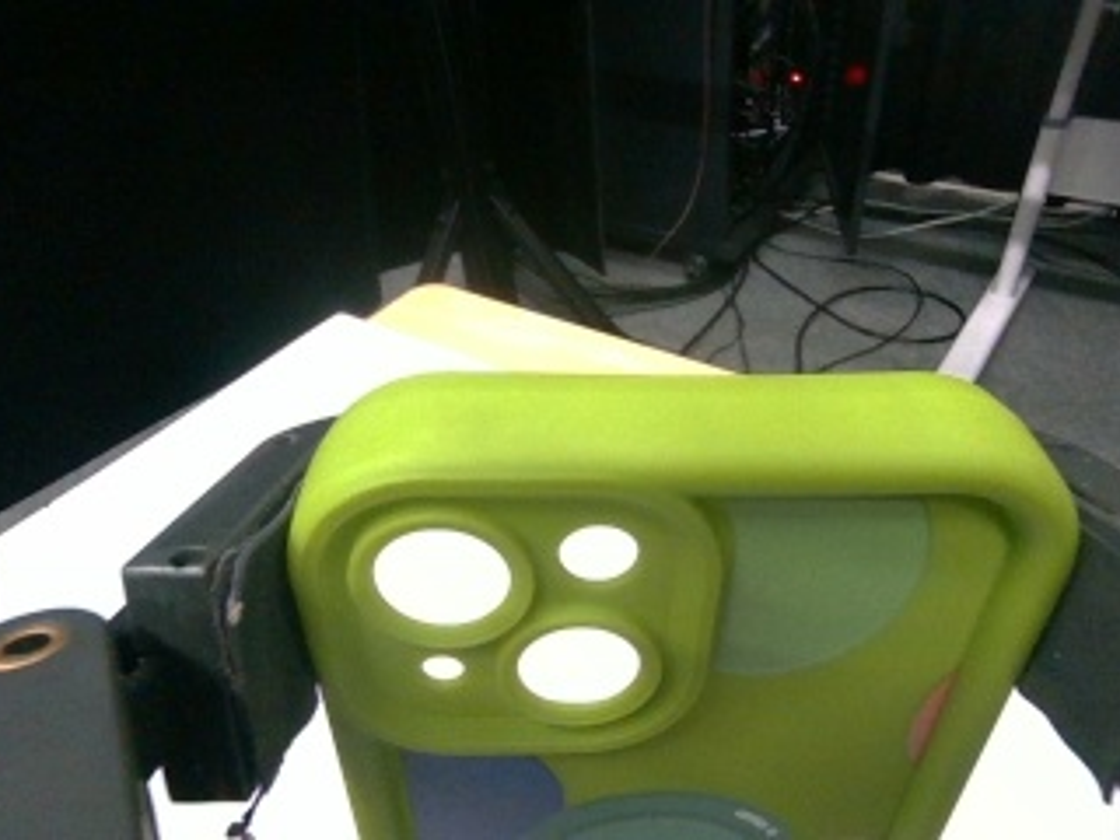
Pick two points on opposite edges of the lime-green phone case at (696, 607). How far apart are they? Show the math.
Physical size ≈ 7.3 cm
Edges: (299, 607), (1048, 607)
Size in pixels = 1048 - 299 = 749 px
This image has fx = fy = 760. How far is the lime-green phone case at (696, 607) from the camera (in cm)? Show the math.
Distance = focal length * physical size / size in pixels = 760 * 7.3 / 749 = 7.4 cm
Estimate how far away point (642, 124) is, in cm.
156.4
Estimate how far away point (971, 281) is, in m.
1.708
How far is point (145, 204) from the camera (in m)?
1.087
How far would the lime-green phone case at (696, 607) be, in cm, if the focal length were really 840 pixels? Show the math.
Distance = focal length * physical size / size in pixels = 840 * 7.3 / 749 = 8.2 cm
